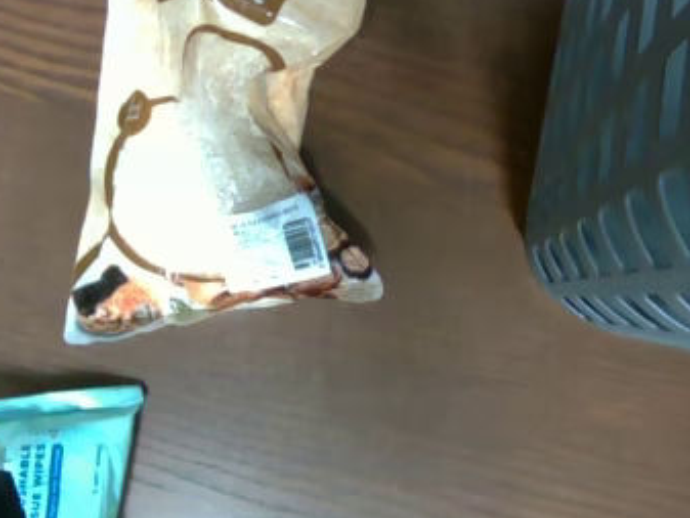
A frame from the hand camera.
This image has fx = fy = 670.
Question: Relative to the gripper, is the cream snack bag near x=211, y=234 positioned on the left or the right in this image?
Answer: left

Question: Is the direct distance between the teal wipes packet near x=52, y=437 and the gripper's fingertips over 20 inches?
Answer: no

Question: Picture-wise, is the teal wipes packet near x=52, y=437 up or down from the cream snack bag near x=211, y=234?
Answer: down

